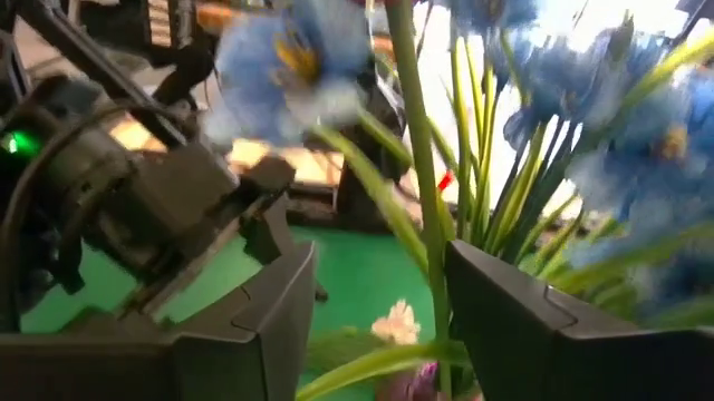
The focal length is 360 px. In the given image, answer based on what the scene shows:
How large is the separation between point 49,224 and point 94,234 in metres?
0.035

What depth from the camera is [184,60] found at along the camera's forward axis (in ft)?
4.715

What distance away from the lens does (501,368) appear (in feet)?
0.247

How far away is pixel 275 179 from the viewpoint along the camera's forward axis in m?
0.257

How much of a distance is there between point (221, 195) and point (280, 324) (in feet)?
0.469

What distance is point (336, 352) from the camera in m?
0.295

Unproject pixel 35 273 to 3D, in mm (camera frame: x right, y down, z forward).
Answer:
(-188, 45, 210)

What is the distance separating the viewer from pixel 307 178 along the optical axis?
1.550ft

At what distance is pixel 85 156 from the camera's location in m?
0.198

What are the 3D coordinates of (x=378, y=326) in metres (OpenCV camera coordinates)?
(0.020, 0.110, 0.304)

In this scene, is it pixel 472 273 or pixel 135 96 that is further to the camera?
pixel 135 96

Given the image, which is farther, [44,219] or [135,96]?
[135,96]

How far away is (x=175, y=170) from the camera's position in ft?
0.606

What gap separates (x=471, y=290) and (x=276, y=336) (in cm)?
4.8

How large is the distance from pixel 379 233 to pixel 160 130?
0.262 metres

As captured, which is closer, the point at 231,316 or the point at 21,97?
the point at 231,316

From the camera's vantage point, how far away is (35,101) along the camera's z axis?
0.663 ft

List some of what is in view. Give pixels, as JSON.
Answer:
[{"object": "flowers", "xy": [625, 100]}]
